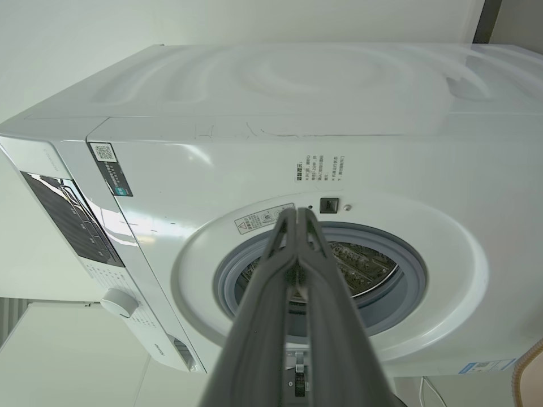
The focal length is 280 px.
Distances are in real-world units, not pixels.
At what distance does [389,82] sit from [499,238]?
0.256 meters

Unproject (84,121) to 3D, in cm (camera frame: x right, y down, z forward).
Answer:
(-20.0, -8.8, 31.0)

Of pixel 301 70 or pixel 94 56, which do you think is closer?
pixel 301 70

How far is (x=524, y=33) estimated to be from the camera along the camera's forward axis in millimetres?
573

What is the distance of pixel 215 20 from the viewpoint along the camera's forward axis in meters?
0.717

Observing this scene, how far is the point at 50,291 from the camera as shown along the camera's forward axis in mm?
1448

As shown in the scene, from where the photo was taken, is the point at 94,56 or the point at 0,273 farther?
the point at 0,273

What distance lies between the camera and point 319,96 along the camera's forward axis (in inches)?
13.50

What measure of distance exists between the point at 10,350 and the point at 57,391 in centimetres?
35.5

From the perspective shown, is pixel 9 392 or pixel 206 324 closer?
pixel 206 324

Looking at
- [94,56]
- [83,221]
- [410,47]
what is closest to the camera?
[83,221]

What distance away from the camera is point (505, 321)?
45.8cm

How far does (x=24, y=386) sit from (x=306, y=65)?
5.258 ft

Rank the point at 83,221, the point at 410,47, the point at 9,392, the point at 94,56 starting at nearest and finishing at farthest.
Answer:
the point at 83,221, the point at 410,47, the point at 94,56, the point at 9,392

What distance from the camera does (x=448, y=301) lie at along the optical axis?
0.457 metres

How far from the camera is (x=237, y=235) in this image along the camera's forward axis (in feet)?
1.243

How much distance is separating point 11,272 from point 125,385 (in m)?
0.809

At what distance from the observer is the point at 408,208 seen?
0.329 m

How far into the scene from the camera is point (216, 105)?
33.0cm

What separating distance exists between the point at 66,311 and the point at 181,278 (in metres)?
1.418

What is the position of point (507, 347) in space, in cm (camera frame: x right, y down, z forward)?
(48.3, 29.9, 52.6)

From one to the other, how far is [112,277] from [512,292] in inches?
24.35

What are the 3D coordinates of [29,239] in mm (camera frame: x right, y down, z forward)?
(-1032, 156, 1244)
